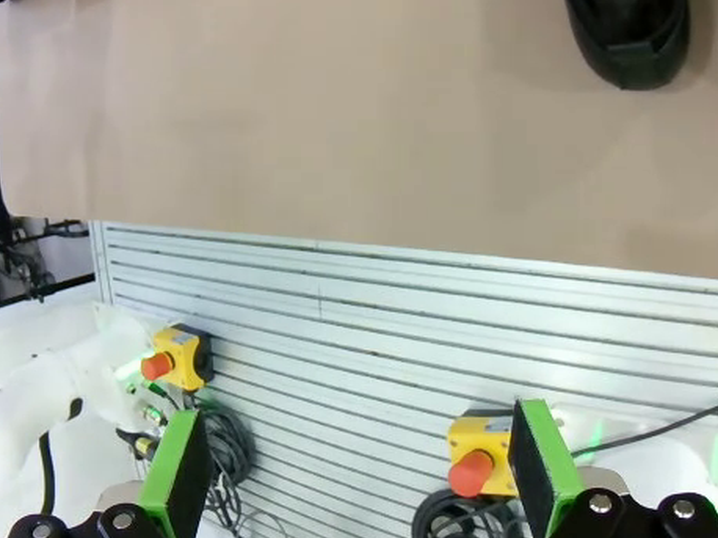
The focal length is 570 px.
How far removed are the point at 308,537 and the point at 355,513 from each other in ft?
0.437

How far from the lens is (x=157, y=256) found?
2.864ft

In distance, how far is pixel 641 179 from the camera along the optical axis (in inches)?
13.61

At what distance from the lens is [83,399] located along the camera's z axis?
817 mm

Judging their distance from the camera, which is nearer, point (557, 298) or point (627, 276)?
point (627, 276)

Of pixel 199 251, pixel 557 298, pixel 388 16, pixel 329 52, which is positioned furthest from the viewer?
pixel 199 251

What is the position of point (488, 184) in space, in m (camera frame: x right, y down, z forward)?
(0.095, -0.062, 0.407)

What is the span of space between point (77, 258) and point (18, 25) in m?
2.109

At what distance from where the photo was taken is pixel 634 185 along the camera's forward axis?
349 millimetres

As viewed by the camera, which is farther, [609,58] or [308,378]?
[308,378]

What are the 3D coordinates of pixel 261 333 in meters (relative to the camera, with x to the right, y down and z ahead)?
(-0.136, 0.090, 0.782)

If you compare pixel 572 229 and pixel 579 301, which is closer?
pixel 572 229

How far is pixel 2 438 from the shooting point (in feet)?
2.081

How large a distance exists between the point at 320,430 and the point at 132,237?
0.447m

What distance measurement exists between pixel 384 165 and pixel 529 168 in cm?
11.8

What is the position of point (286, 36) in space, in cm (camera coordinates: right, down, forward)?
(-6.4, -20.3, 46.8)

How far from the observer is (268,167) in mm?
514

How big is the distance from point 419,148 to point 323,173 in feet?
0.309

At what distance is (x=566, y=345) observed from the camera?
0.543m

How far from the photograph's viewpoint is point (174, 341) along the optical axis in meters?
0.818

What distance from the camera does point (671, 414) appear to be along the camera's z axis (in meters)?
0.493

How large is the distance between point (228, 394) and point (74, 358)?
25.5 cm

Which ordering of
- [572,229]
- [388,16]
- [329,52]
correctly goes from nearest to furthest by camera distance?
[572,229] < [388,16] < [329,52]
